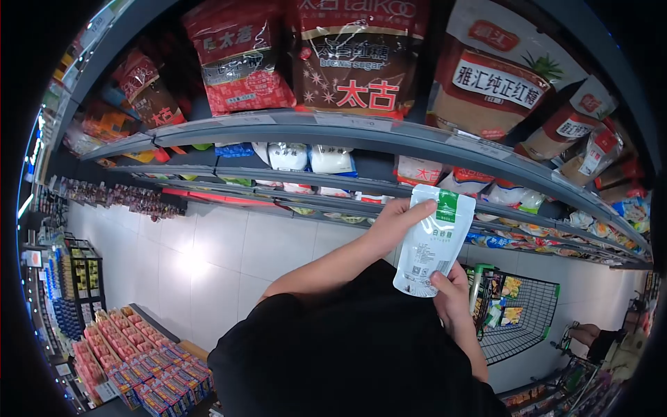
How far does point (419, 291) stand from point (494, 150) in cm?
25.7

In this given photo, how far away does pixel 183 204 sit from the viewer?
1.675 meters

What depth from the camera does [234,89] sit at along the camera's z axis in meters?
0.235

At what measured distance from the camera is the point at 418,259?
323 millimetres

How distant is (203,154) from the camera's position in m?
0.592

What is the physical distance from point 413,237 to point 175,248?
7.408ft

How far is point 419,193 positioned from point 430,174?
0.657ft

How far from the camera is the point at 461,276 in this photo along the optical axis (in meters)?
0.342

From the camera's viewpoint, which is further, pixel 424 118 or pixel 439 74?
pixel 424 118

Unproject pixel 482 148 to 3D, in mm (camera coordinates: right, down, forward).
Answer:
(194, -104, 239)

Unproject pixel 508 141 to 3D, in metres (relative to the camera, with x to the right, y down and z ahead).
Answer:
(0.260, -0.127, 0.241)

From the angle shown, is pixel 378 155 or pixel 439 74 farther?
pixel 378 155

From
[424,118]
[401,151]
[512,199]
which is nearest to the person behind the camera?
[424,118]

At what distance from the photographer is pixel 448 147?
0.860ft

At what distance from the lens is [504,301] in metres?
1.003

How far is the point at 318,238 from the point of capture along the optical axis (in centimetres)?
162.7

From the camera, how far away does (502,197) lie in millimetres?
457

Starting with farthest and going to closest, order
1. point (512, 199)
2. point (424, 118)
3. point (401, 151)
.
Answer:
point (512, 199), point (401, 151), point (424, 118)

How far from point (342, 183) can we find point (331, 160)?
69 millimetres

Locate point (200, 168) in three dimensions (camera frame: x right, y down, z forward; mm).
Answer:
(-484, -181, 581)

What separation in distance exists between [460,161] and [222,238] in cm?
189.8

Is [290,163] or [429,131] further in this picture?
[290,163]

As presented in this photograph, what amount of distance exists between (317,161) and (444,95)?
0.375 meters
